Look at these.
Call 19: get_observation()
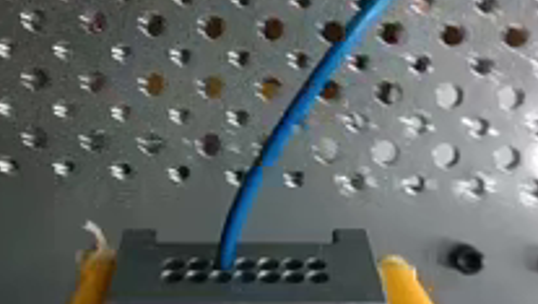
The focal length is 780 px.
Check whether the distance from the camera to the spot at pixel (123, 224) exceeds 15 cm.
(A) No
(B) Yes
(B) Yes
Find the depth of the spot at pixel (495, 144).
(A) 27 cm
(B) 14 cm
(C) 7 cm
(A) 27 cm
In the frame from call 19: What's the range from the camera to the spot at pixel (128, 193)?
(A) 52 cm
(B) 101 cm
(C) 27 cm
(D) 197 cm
(C) 27 cm
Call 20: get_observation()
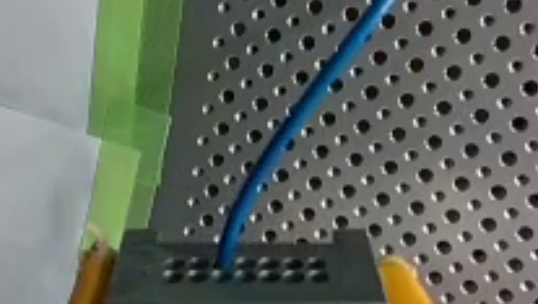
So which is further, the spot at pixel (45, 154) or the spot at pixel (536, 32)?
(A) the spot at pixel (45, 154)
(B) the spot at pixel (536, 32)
(A) the spot at pixel (45, 154)
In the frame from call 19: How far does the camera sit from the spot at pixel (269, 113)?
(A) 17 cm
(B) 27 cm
(B) 27 cm
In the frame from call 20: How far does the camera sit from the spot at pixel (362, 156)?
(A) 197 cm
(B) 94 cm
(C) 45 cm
(C) 45 cm
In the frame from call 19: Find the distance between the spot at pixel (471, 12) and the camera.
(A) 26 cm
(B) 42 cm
(A) 26 cm
